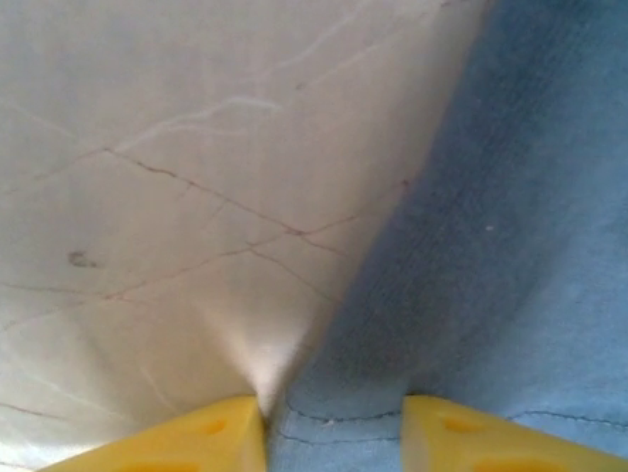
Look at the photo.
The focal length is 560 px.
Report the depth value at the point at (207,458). 7.1 cm.
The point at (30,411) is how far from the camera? 8.4 cm.
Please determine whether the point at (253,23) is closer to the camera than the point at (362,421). Yep.
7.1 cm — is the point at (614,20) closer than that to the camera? Yep.
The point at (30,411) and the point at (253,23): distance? 6.7 cm.
